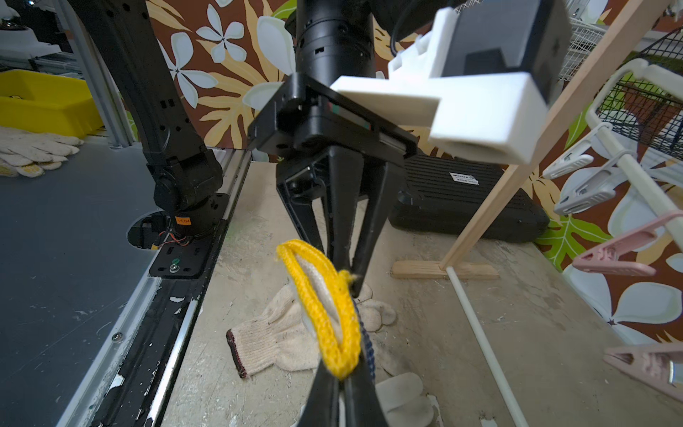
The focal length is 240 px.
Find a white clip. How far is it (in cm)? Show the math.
Pixel: (594, 190)
Edge pixels: (589, 175), (608, 199)
Apparent size = sqrt((608 - 589)**2 + (199 - 175)**2) = 31 px
Real size ~ 3.1 cm
Depth = focal length * real size / apparent size = 240 * 3.1 / 31 = 24.0 cm
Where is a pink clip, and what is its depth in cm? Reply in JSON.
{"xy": [598, 260], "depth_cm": 19.9}
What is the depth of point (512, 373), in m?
0.348
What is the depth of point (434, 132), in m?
0.089
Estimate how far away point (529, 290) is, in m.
0.470
